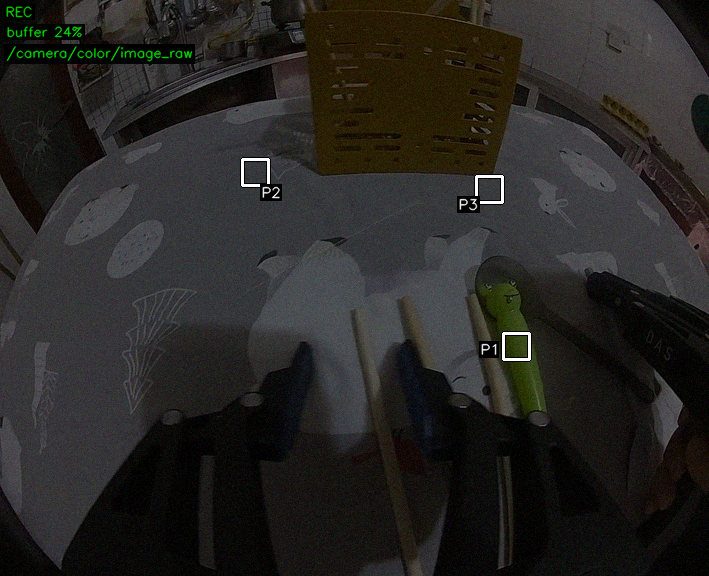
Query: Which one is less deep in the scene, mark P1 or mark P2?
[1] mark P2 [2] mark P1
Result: 2
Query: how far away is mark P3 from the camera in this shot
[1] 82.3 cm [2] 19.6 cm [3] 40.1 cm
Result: 2
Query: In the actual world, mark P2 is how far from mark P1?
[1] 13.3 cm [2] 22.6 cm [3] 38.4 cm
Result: 2
